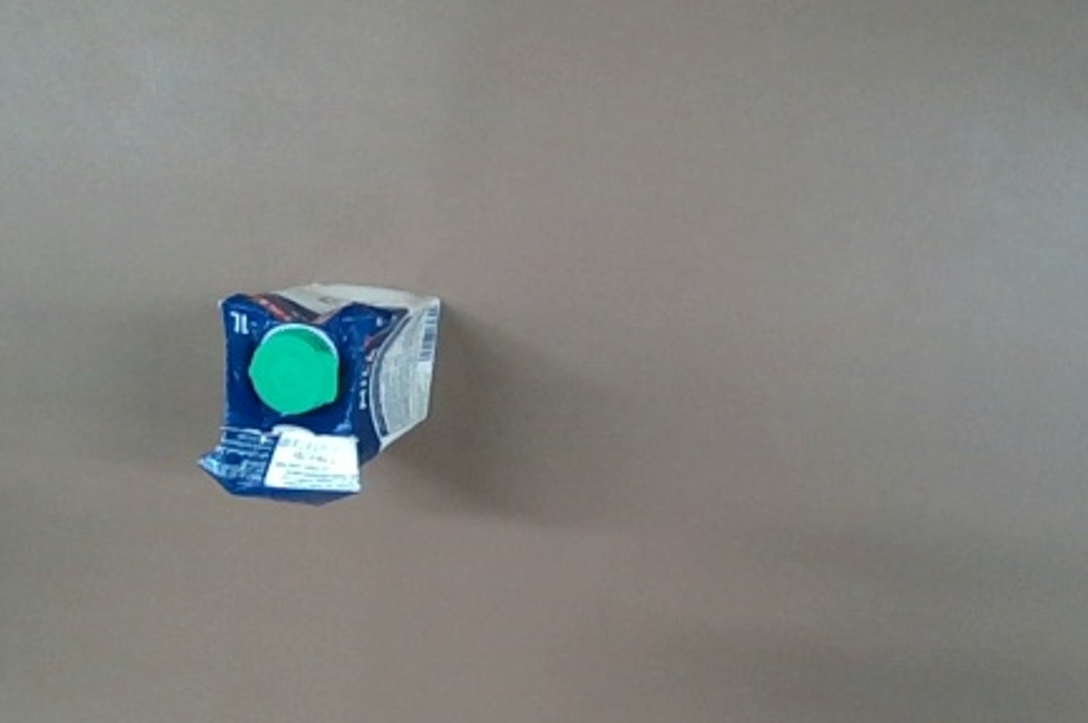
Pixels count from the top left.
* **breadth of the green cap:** 0.034 metres
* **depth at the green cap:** 0.367 metres
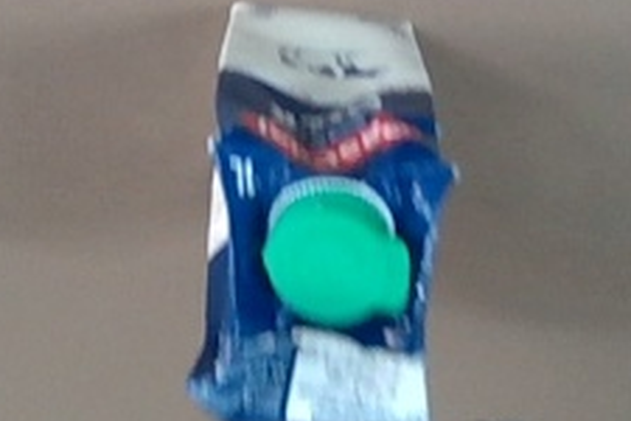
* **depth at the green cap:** 0.265 metres
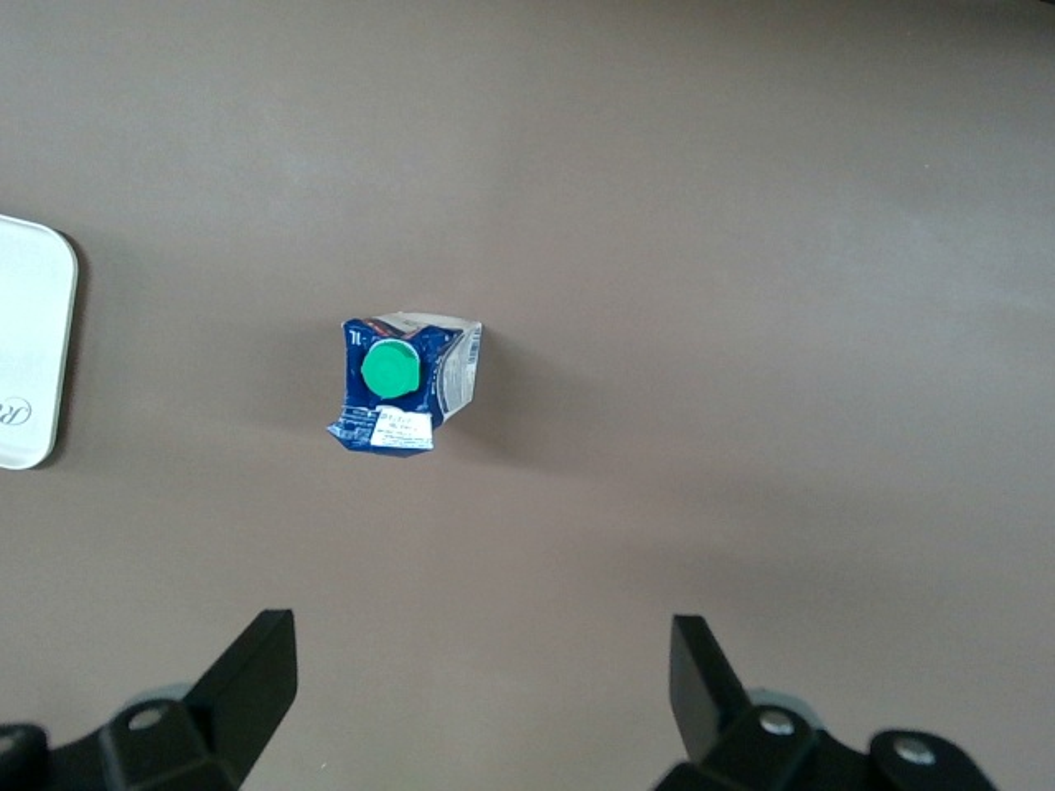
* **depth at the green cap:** 0.367 metres
